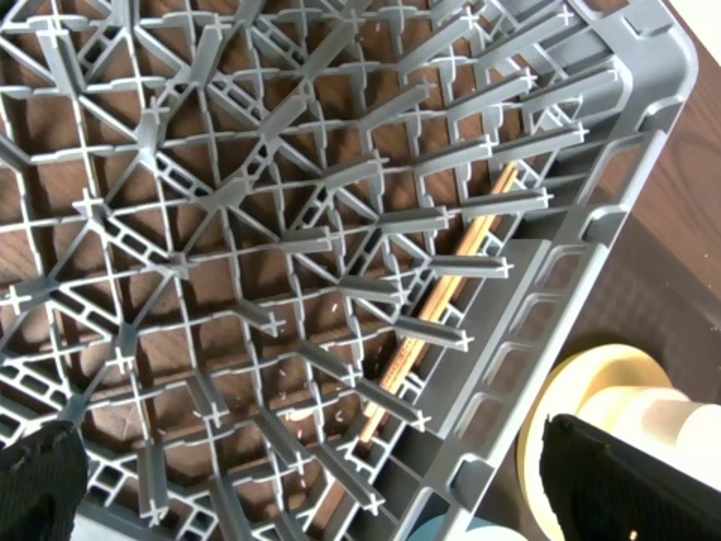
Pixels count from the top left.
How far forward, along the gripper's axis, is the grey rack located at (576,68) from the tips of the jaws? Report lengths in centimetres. ~34.9 cm
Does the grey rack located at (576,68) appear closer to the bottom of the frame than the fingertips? no
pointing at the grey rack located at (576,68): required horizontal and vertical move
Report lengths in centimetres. right 21.6 cm / up 4.8 cm
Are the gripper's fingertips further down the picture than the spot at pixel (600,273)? yes
